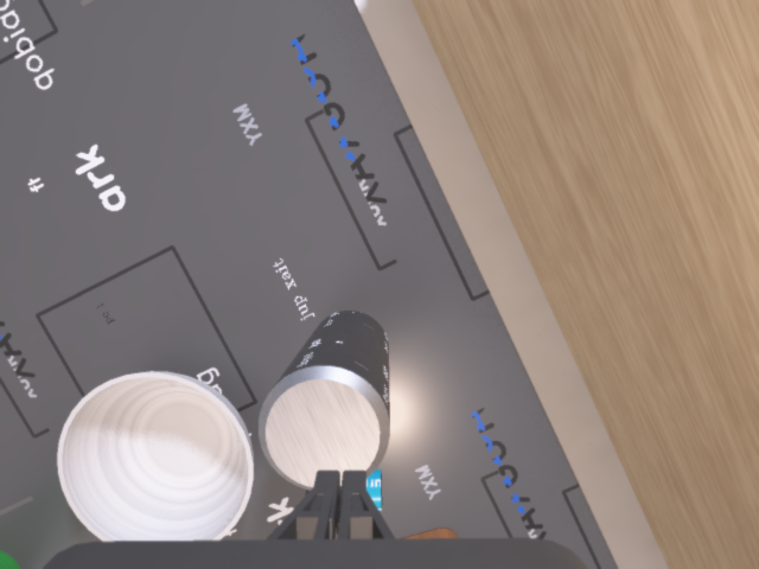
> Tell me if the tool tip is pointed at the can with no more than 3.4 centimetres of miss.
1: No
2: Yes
2
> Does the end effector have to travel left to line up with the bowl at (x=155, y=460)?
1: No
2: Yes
2
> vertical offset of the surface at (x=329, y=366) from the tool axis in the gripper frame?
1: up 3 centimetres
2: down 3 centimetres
1
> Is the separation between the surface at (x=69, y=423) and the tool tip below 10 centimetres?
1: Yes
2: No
2
